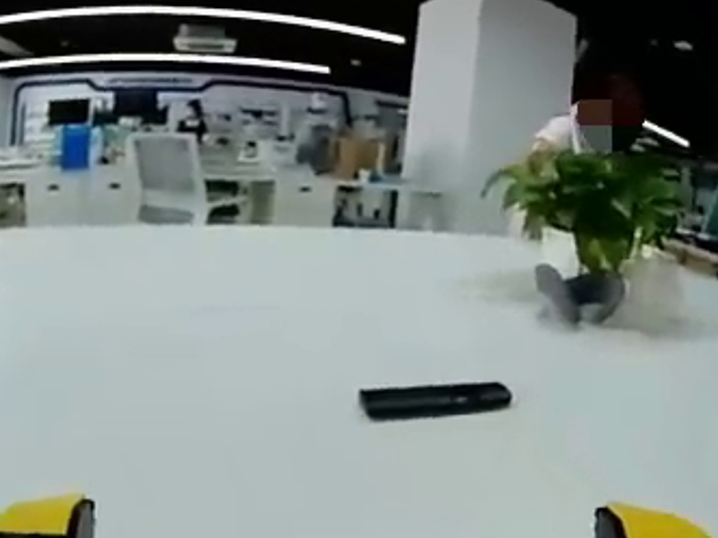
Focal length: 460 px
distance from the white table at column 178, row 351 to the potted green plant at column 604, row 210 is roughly 68 cm
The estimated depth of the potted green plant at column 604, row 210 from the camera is 70 cm.
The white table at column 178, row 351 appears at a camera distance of 46 cm.
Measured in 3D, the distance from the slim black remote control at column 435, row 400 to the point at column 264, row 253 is 58 cm.
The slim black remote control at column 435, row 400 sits 41 cm from the camera.
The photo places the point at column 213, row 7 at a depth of 380 cm.
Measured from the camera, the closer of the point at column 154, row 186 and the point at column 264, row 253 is the point at column 264, row 253.
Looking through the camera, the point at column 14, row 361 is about 37 cm away.
